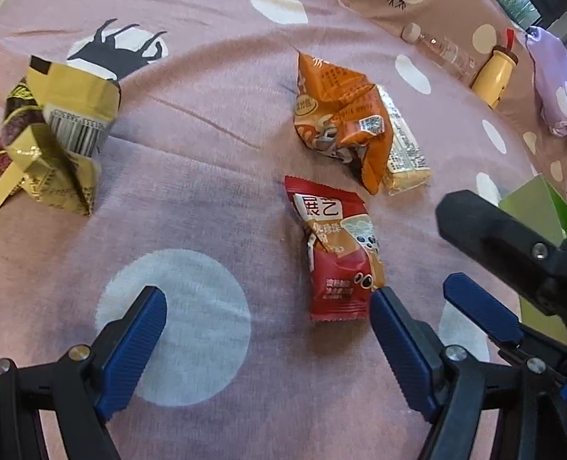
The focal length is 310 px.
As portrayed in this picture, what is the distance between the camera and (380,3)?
408mm

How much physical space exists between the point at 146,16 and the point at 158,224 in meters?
0.179

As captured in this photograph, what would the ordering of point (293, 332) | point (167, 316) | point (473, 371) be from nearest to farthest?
point (473, 371)
point (167, 316)
point (293, 332)

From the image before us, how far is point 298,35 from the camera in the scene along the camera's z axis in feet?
0.822

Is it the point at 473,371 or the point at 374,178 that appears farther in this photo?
the point at 374,178

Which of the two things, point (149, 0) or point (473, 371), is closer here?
point (473, 371)

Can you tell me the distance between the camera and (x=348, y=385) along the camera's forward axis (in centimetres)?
14.2

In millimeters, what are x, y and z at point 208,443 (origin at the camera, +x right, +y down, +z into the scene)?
(-30, 91, 103)

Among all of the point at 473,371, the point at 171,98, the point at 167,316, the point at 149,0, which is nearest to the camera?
the point at 473,371

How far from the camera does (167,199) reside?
0.467ft

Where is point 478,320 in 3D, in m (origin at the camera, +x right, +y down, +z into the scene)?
(0.111, 0.053, 0.143)

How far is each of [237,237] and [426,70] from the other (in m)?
0.410

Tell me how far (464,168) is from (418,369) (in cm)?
29.7

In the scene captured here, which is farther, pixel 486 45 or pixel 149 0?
pixel 486 45

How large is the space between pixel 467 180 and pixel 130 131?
320 millimetres

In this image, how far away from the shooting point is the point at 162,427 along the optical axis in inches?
3.89

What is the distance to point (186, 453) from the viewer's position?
0.097 m

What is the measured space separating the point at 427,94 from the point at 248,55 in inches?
9.87

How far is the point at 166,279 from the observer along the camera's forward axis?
127mm

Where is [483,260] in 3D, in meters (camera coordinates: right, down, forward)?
(0.062, 0.010, 0.080)

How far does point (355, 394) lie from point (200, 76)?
0.215 metres

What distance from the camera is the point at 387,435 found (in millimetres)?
137

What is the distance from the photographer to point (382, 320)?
103 mm
